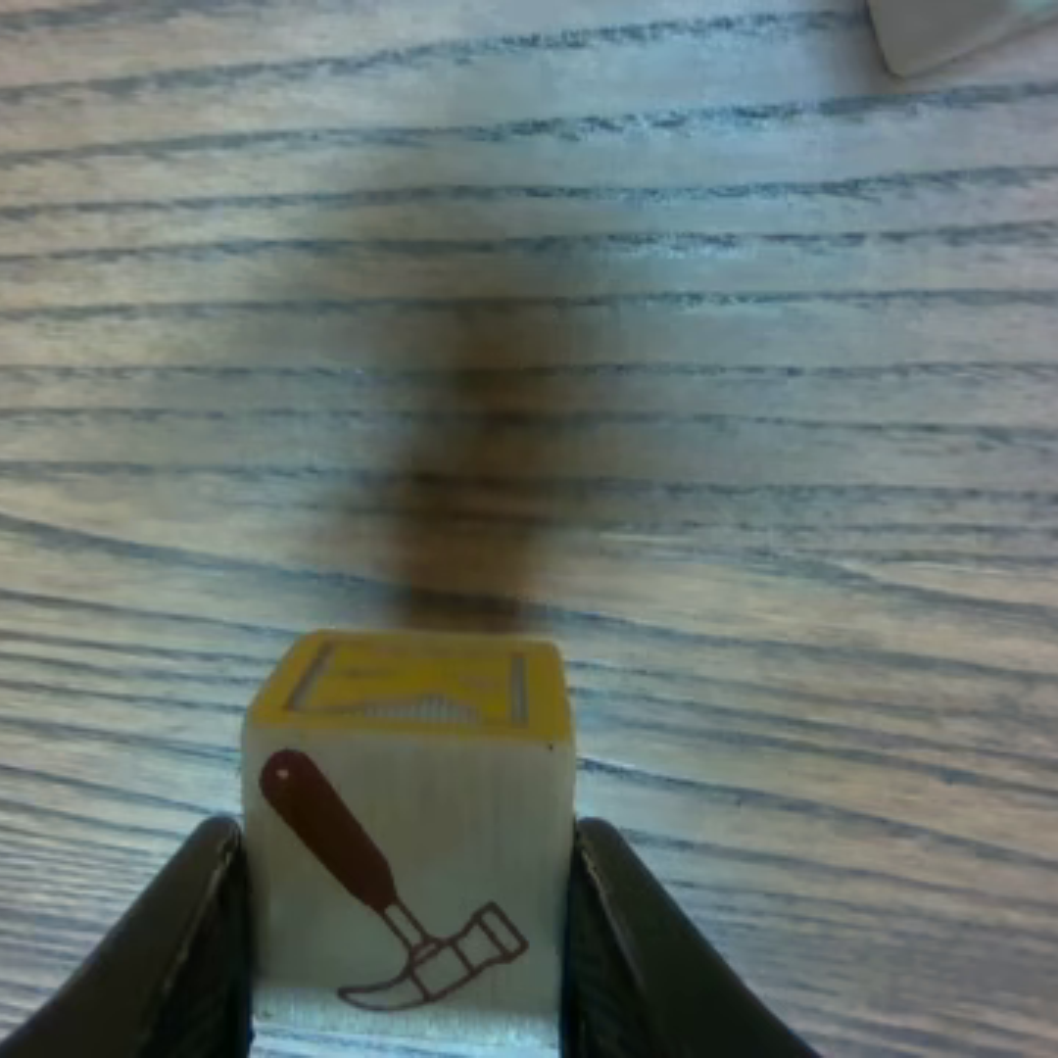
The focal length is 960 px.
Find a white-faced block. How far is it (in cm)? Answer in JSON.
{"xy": [407, 736], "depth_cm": 8.4}
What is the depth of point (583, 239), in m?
0.125
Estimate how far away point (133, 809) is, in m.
0.151
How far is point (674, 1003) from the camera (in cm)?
6.0
